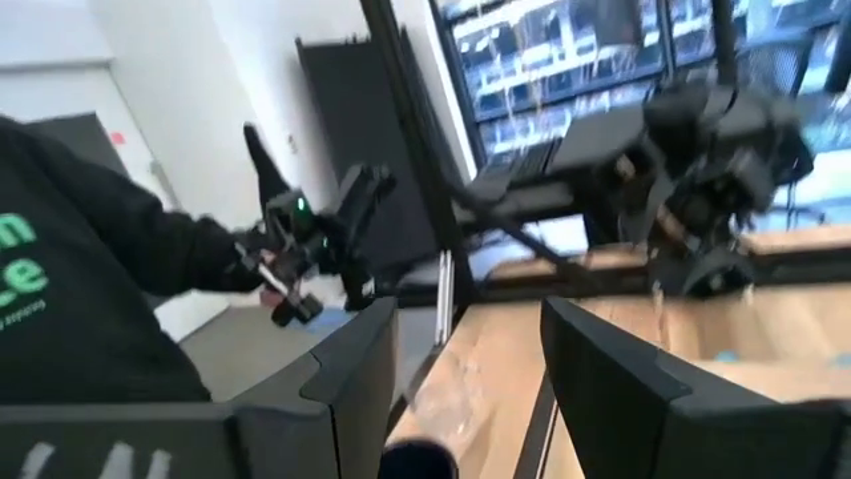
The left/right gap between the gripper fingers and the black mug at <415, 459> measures 0.026 meters left.
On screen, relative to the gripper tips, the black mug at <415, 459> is lower.
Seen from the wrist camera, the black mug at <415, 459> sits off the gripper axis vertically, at 0.265 meters down.
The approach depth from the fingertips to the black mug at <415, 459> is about 0.198 meters.
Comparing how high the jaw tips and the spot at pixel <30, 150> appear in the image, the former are lower.
